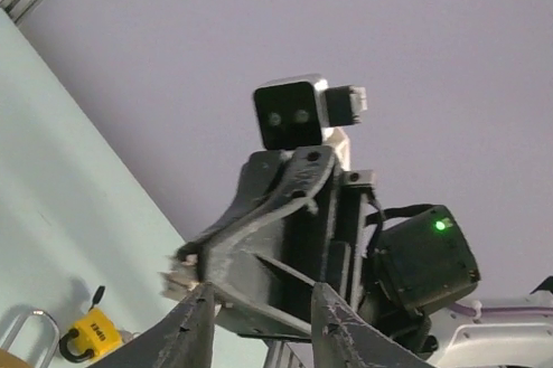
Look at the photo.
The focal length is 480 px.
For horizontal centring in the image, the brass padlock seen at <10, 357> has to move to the right.
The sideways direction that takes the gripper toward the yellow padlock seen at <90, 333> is left.
